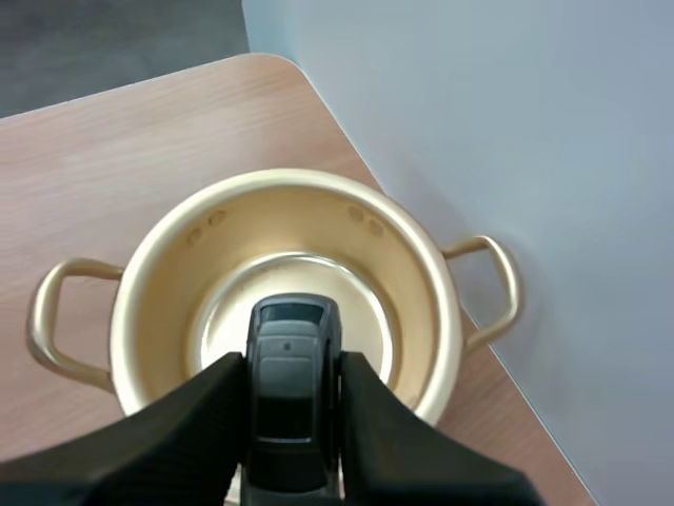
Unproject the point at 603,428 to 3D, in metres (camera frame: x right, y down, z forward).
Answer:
(0.129, 0.084, 0.197)

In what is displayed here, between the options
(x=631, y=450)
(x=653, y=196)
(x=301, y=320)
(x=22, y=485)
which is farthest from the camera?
(x=631, y=450)

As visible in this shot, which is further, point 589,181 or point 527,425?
point 527,425

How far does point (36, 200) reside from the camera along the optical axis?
281mm

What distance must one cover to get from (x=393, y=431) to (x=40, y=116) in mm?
370

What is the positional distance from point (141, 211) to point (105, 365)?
0.107 meters

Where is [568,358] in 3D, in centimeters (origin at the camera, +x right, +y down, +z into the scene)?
(11.4, 5.1, 20.1)

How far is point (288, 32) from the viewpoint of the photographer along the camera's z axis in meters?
0.374

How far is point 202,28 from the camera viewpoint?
1.557m

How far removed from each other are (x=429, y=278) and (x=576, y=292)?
0.211 feet

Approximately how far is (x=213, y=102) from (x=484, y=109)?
23.4 centimetres

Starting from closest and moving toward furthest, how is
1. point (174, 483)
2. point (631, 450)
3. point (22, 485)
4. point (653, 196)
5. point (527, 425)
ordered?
point (22, 485)
point (174, 483)
point (653, 196)
point (631, 450)
point (527, 425)

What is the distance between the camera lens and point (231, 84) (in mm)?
345

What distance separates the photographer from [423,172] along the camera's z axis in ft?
0.843

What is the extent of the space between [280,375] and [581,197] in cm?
13.3

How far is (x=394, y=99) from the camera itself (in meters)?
0.256

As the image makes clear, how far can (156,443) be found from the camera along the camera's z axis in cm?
6.3

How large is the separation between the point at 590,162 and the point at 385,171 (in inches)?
6.50

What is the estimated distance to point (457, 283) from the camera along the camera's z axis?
27.0 cm

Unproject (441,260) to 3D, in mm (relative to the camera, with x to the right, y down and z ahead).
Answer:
(50, 2, 198)

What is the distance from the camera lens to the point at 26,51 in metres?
1.439
